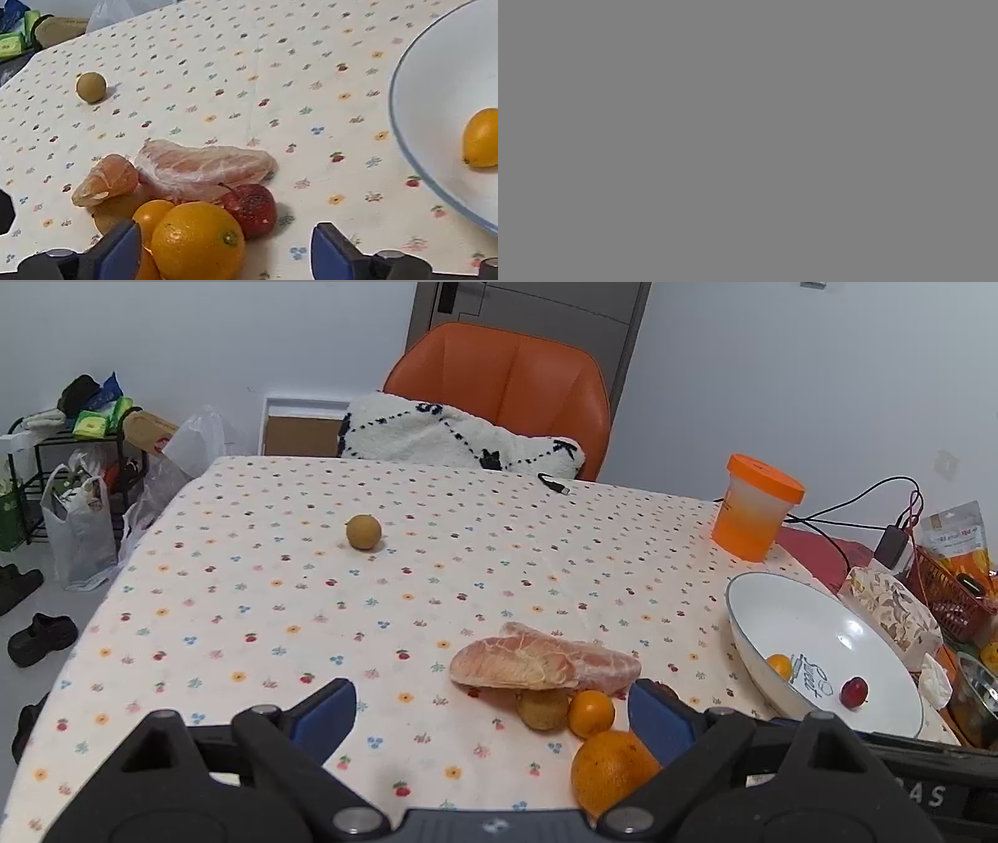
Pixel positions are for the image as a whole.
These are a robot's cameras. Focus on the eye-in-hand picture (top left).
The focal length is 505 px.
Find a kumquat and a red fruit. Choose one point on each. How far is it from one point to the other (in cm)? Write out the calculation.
Kumquat: at (489, 137), depth: about 19.1 cm
Red fruit: at (251, 208), depth: about 22.3 cm
Offset across the image: about 10.5 cm
Depth offset = 22.3 - 19.1 = 3.2 cm
Total distance = sqrt(offset across the image^2 + depth offset^2) = sqrt(10.5^2 + 3.2^2) = 11.0 cm
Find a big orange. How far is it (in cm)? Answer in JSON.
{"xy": [196, 246], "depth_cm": 19.7}
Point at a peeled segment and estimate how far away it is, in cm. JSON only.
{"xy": [107, 181], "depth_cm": 24.3}
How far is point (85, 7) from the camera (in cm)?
190.7
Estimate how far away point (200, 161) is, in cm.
25.9
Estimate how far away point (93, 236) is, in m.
0.27
